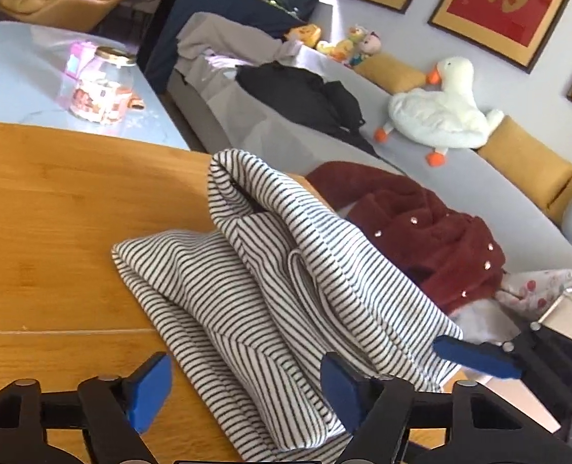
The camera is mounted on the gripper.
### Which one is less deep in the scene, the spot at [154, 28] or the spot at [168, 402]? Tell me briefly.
Going with the spot at [168, 402].

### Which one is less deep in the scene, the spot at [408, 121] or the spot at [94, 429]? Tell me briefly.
Going with the spot at [94, 429].

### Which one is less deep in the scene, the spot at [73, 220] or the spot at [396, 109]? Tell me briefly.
Going with the spot at [73, 220].

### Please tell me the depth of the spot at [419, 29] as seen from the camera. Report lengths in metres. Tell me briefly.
1.85 meters, roughly.

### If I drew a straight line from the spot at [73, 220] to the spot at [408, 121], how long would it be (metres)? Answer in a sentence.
My estimate is 1.54 meters.

